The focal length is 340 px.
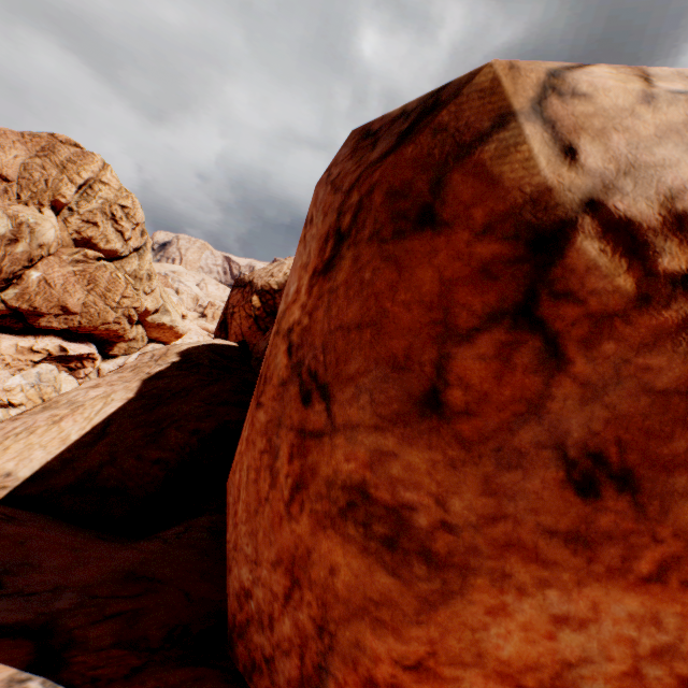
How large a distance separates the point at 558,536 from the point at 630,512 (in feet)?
1.49

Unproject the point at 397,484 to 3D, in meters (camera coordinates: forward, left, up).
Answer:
(2.63, -0.41, -1.07)

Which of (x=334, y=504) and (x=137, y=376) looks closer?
(x=334, y=504)

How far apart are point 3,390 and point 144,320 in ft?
60.9

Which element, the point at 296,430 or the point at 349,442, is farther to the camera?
the point at 296,430

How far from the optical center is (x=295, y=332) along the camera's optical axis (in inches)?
145

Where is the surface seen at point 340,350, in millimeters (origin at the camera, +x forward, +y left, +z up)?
(2994, 33, -61)

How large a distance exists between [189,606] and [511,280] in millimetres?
7142

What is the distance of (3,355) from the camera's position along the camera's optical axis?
119 feet

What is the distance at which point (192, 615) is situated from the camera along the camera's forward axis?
5.66m

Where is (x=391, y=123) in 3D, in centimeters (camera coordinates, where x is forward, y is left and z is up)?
(311, -43, 200)

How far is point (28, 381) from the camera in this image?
3812cm

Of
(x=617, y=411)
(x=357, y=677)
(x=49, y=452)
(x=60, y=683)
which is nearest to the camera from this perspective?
(x=617, y=411)

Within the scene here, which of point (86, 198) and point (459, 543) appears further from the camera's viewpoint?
point (86, 198)

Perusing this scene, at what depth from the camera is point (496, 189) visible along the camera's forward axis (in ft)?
7.22

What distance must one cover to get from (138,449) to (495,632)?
1163 centimetres

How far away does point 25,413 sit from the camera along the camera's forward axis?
13047 mm

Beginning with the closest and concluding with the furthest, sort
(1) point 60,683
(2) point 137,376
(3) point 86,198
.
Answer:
(1) point 60,683
(2) point 137,376
(3) point 86,198

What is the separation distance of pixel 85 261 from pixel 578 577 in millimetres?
53713

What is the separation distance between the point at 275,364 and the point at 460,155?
2.81 metres

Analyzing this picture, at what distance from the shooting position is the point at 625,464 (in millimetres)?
2119

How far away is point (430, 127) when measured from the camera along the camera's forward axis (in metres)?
2.46

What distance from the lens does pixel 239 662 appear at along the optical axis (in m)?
4.72
